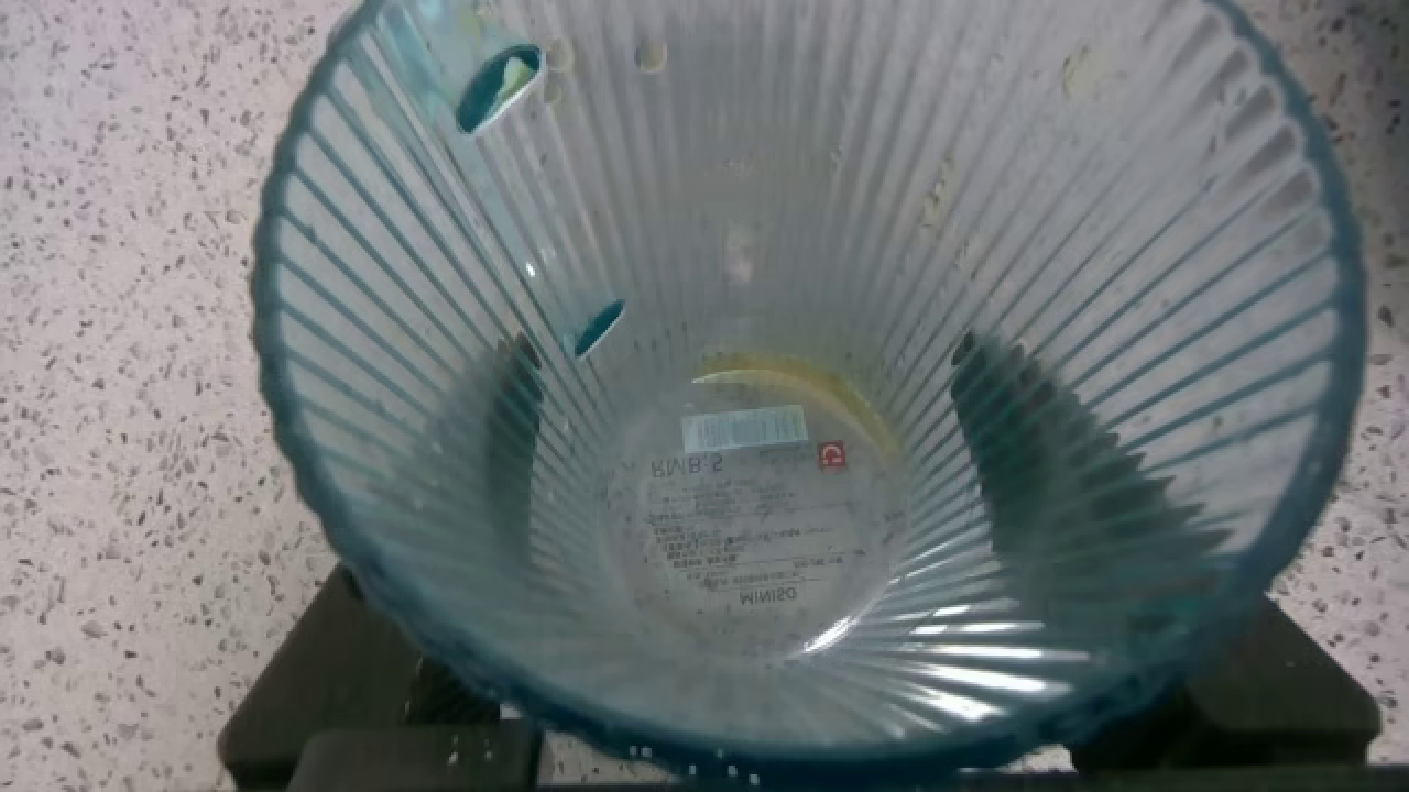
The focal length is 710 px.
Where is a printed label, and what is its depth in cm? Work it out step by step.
Position in the image: (745, 423)
Edge pixels: (682, 435), (805, 423)
Apparent size = sqrt((805 - 682)^2 + (435 - 423)^2) = 124 px
Physical size ≈ 2.7 cm
Distance from the camera = focal length * physical size / apparent size = 710 * 2.7 / 124 = 15.5 cm
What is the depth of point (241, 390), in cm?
19.1
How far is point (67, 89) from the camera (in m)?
0.21
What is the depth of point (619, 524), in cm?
14.9
